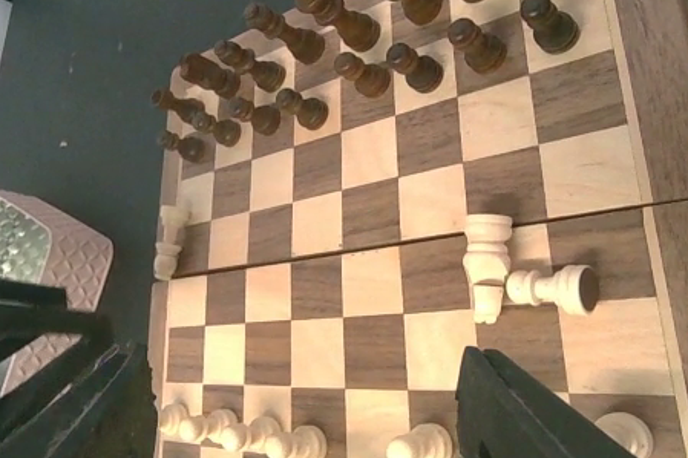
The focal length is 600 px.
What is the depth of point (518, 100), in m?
0.233
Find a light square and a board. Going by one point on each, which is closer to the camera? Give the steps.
Light square: at (589, 169), depth ≈ 20.9 cm
Board: at (322, 235), depth ≈ 28.2 cm
Compare the depths: 20.9 < 28.2
Answer: light square
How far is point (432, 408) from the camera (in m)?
0.226
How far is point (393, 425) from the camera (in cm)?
23.5
